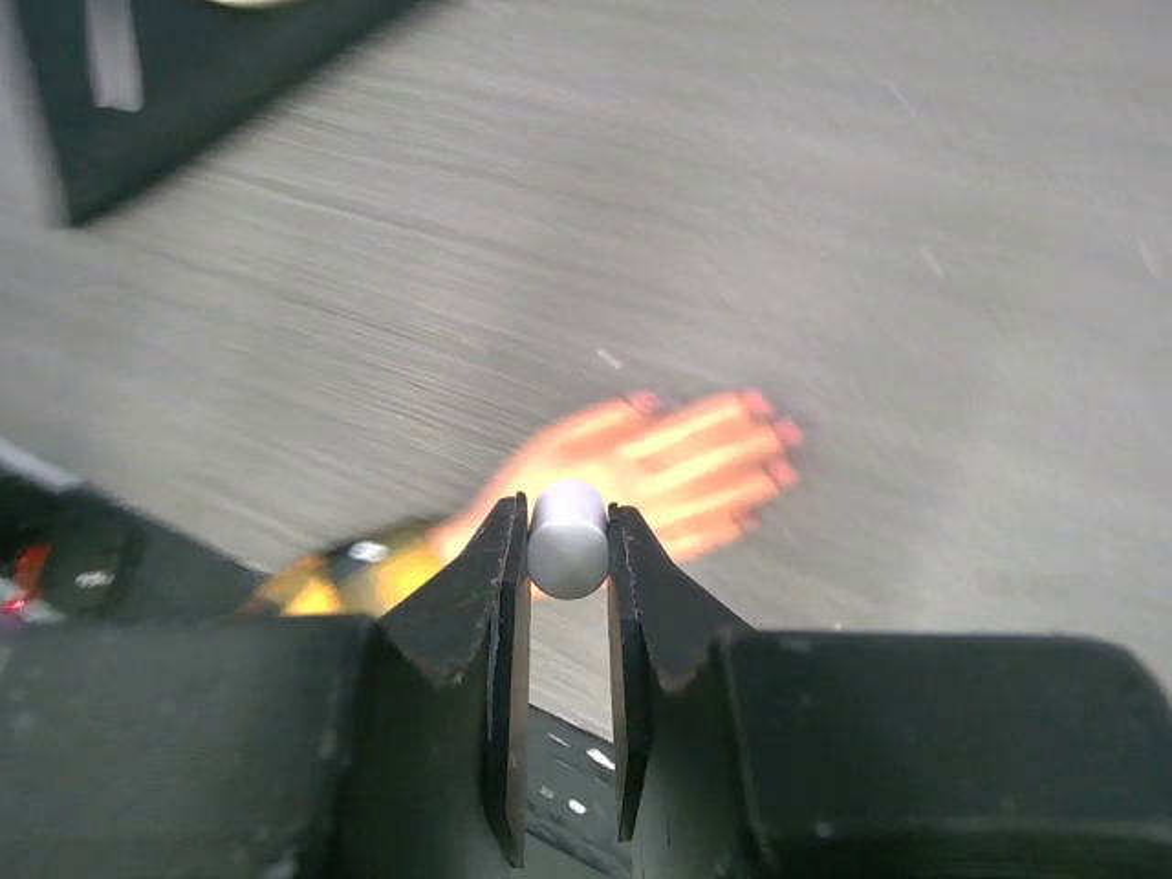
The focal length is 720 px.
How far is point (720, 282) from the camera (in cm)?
38.5
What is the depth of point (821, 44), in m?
0.39
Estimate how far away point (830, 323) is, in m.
0.37
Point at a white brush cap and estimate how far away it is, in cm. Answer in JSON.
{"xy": [570, 542], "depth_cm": 12.4}
